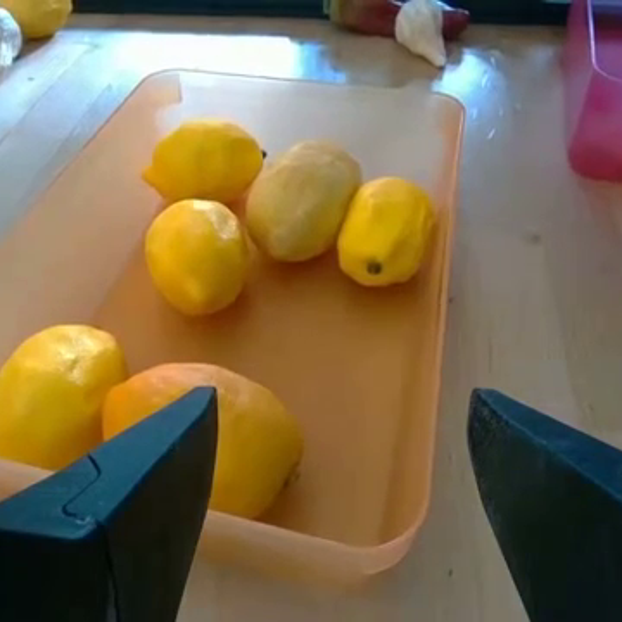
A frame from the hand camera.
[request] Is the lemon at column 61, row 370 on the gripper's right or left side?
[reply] left
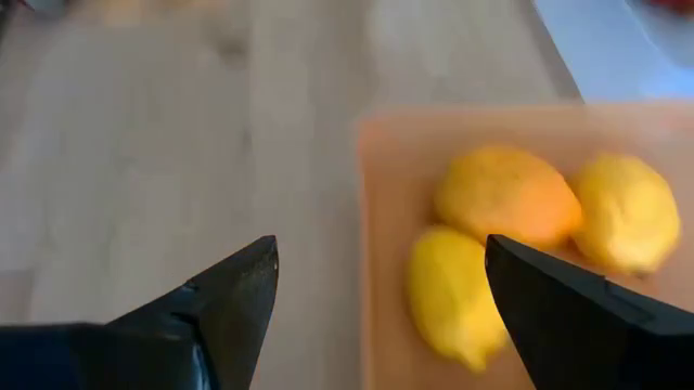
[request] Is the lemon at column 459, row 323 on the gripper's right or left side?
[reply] right
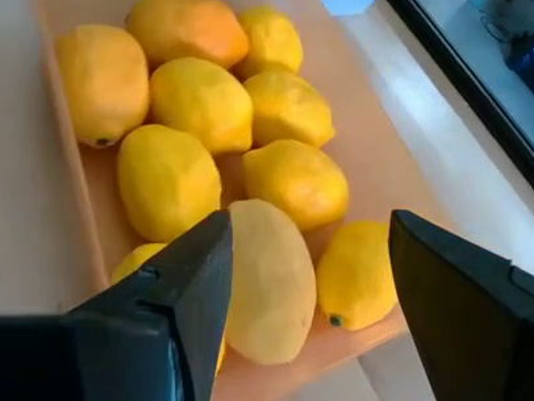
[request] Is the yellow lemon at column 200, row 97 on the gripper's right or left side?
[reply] left
